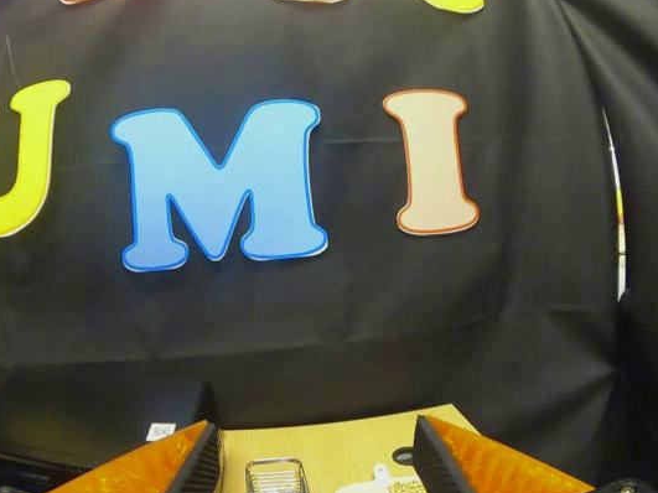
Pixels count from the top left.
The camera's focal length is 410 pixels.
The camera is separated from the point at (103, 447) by 12 inches.
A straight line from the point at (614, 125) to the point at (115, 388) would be 40 inches long.
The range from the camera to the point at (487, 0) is 26 inches.
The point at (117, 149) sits 21 inches from the camera.
